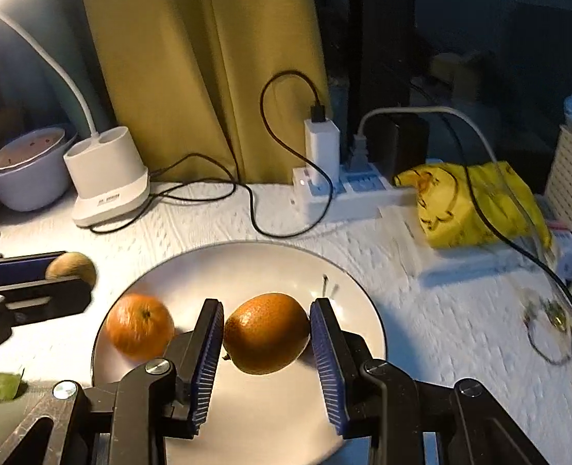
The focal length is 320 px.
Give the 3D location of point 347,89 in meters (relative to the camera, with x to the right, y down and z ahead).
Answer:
(0.076, -0.172, 0.354)

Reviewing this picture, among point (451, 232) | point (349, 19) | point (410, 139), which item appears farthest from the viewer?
point (349, 19)

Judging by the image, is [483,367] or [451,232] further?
[451,232]

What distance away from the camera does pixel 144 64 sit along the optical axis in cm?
27.9

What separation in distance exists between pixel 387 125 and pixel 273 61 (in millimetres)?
125

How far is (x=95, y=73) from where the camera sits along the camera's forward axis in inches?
12.13

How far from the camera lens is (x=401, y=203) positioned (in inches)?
11.93

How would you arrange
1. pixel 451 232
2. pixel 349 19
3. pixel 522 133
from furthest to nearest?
pixel 522 133 > pixel 349 19 > pixel 451 232

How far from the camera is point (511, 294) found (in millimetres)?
217

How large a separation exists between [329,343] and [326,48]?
34.1 centimetres

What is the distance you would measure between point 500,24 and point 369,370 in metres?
0.460

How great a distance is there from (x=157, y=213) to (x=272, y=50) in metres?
0.212

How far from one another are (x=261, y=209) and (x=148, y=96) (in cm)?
18.2

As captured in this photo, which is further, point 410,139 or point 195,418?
point 410,139

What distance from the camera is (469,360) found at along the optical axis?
18.1cm

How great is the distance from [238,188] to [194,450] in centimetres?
28.7

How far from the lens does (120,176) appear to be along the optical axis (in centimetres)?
33.8

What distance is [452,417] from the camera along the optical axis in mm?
62

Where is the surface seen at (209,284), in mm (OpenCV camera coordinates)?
(-57, 39, 234)

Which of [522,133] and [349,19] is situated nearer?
[349,19]

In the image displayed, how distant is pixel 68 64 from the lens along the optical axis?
0.262 metres

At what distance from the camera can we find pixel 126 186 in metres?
0.344

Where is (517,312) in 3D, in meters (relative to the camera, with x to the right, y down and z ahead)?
(0.190, 0.066, 0.203)
